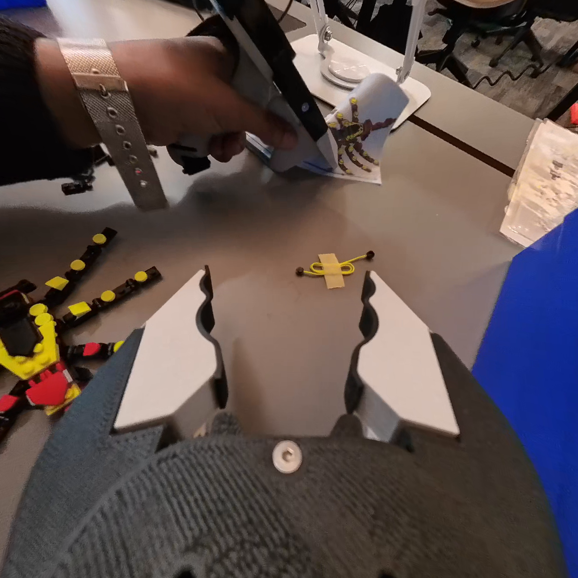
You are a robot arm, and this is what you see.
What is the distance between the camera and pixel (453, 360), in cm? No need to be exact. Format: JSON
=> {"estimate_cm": 8}
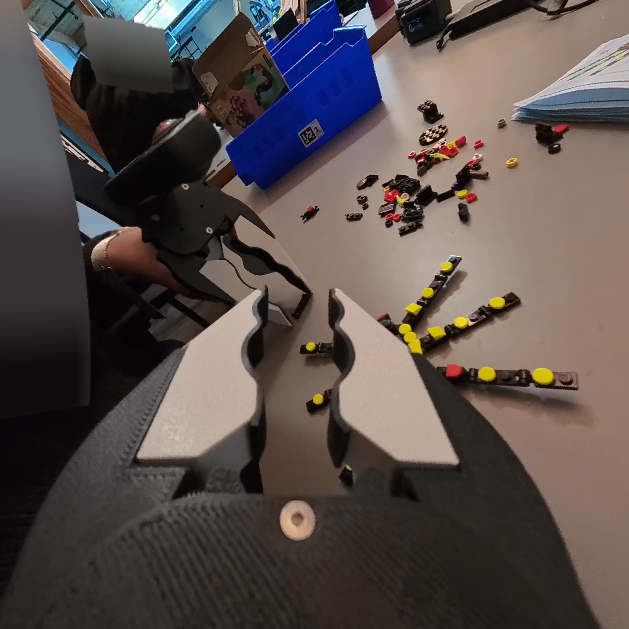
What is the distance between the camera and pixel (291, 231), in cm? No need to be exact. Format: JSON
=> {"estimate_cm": 42}
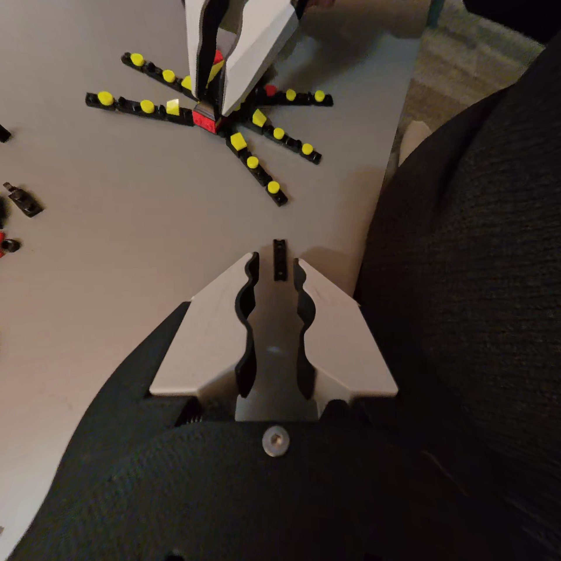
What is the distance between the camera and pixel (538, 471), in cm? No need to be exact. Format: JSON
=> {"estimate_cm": 10}
